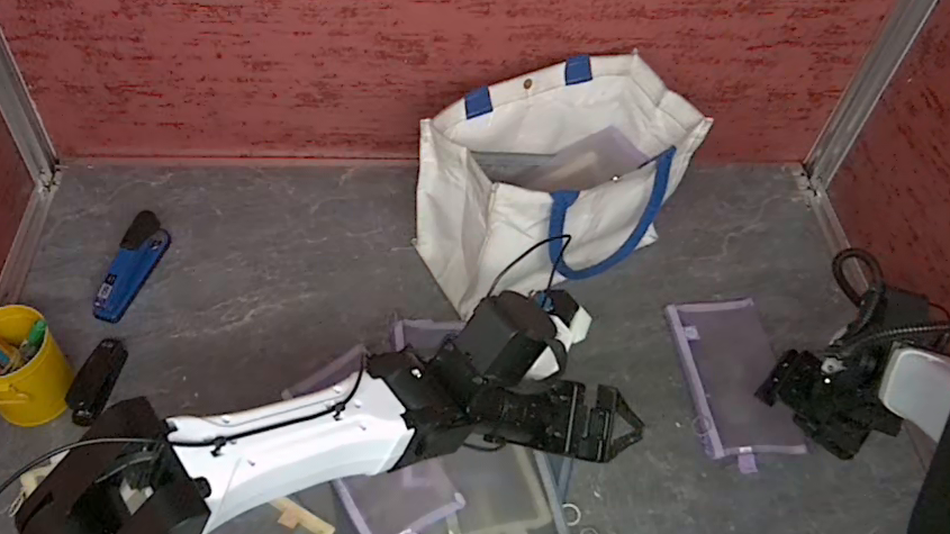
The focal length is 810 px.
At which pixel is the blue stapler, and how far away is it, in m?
(146, 241), 1.114 m
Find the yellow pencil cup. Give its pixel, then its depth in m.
(35, 392), 0.903 m
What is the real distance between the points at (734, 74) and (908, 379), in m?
0.60
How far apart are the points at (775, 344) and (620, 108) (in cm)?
36.3
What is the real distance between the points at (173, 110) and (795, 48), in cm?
87.5
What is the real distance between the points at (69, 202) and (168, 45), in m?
0.28
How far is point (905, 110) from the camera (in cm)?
108.4
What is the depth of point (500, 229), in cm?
94.5
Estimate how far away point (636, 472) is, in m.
0.93
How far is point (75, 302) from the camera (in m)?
1.07
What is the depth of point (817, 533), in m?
0.89
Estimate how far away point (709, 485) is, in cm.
92.4
